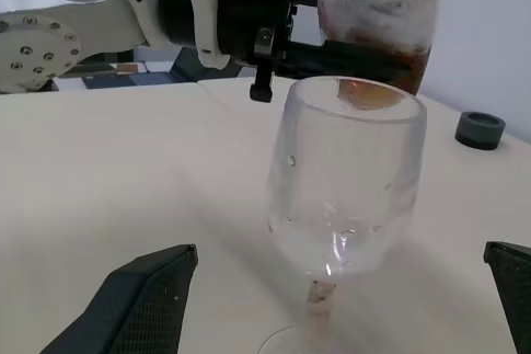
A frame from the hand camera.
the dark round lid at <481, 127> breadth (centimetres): 6.2
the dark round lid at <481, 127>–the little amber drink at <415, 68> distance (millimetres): 409
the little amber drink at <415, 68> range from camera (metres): 0.243
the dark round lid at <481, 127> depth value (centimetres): 60.3
